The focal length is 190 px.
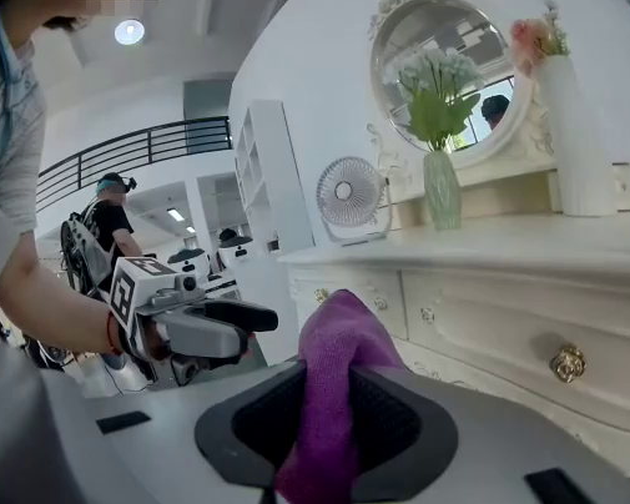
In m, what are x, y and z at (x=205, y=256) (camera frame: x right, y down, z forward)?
(-1.487, 0.040, 2.375)

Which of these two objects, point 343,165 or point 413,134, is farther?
point 343,165

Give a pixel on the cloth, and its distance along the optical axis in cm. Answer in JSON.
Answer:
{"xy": [327, 404], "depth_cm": 8.0}

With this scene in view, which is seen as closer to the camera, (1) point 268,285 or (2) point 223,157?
(1) point 268,285

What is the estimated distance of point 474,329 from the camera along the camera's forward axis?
152 mm

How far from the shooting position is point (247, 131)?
1.369 meters

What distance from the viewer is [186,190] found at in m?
3.014

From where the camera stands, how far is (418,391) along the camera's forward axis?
0.058 meters

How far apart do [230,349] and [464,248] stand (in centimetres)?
22.6

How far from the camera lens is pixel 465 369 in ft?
0.529

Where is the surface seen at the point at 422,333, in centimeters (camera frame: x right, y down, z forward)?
(15.0, 11.3, 22.4)

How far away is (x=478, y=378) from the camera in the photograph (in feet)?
0.472

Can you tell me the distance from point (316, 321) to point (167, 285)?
0.628 ft

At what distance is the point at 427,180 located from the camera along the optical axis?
26.2 centimetres

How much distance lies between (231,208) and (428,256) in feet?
14.177

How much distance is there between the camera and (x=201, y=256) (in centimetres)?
232.7

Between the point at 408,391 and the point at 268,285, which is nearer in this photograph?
the point at 408,391

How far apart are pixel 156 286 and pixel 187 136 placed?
449.1 centimetres
